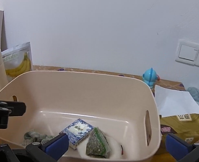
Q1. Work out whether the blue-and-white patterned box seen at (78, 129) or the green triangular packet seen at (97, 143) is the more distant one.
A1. The blue-and-white patterned box

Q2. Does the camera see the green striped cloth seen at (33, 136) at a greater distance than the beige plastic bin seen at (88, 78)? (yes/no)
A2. No

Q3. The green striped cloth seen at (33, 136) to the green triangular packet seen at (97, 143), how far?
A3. 14.1 cm

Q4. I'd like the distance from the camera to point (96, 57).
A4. 60.5 cm

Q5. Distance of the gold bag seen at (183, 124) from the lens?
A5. 26.1 cm

